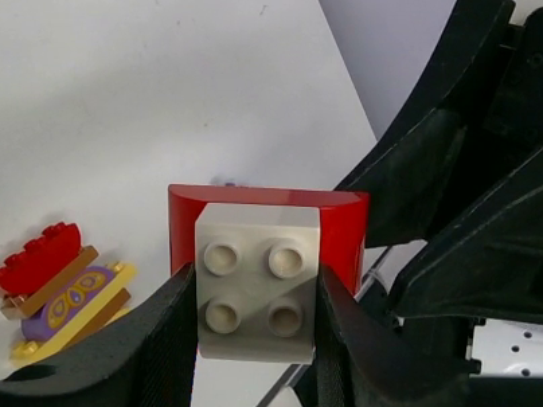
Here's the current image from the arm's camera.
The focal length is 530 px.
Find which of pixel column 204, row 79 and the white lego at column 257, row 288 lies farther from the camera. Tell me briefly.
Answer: Pixel column 204, row 79, I'd say.
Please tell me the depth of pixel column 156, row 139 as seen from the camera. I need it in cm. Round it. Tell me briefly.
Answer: 45 cm from the camera.
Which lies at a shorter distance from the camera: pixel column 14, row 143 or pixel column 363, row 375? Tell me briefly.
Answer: Pixel column 363, row 375, I think.
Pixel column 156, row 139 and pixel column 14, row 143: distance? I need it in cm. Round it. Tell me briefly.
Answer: That's roughly 12 cm.
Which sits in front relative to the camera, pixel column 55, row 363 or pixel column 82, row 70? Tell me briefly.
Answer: Pixel column 55, row 363 is nearer.
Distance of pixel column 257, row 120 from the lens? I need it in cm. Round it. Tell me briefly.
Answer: Roughly 55 cm.
